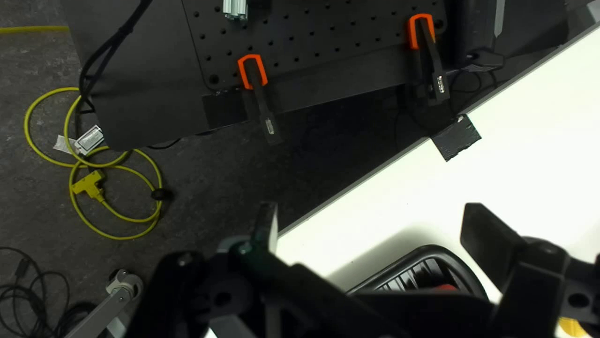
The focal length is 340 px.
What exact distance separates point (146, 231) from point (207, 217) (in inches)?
8.80

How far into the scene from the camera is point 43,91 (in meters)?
1.20

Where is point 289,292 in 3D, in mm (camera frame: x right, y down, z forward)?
(-3, 31, 88)

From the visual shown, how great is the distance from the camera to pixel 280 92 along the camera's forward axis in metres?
0.44

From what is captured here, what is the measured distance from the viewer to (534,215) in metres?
0.43

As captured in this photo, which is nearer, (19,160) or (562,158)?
(562,158)

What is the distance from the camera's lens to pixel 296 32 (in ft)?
1.39

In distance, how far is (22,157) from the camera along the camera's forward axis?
1209 mm

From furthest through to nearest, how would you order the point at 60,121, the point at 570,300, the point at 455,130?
the point at 60,121 → the point at 455,130 → the point at 570,300

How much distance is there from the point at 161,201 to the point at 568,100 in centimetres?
118.6

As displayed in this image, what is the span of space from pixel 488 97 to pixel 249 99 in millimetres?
291

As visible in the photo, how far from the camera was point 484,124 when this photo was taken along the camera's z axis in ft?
1.36

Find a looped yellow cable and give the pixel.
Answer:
[88,182]

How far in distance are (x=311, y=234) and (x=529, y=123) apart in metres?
0.30

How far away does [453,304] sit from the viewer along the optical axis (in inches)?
3.61

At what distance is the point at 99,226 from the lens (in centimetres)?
124.2

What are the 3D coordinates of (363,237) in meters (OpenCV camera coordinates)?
(0.075, 0.083, 0.421)

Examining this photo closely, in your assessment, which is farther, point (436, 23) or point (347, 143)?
point (347, 143)
